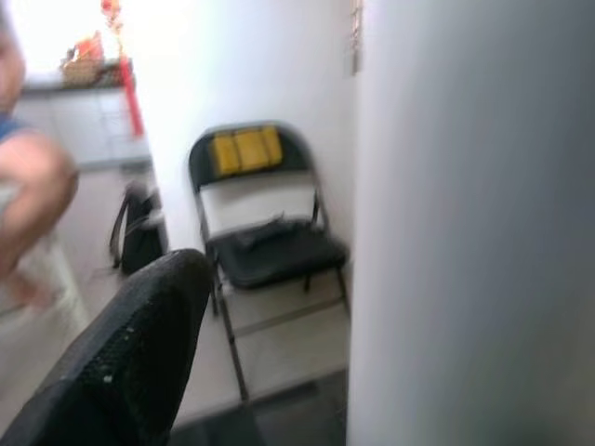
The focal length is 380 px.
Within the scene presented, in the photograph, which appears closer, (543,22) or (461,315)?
(461,315)

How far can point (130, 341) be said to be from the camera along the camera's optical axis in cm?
6.5

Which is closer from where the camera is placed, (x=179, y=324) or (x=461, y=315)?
(x=461, y=315)

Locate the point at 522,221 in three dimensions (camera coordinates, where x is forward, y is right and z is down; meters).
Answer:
(0.050, 0.030, 0.000)

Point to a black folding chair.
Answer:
[265, 251]

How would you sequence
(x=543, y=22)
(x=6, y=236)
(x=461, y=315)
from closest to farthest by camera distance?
(x=461, y=315), (x=543, y=22), (x=6, y=236)

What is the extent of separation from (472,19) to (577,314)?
0.054m

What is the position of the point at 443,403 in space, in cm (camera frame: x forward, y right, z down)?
(4.8, 1.8, 2.3)

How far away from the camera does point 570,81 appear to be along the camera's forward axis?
0.066 m

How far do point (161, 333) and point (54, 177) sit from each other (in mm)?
998

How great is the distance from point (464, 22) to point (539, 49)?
0.55 inches

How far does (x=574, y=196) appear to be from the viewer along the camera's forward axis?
6.8 cm

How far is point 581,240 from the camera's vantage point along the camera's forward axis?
0.067 meters

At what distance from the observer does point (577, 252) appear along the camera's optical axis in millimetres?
65

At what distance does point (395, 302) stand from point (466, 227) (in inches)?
0.52

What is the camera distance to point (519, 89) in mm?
68

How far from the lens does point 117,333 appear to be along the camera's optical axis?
6.5cm

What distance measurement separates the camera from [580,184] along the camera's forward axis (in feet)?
0.223
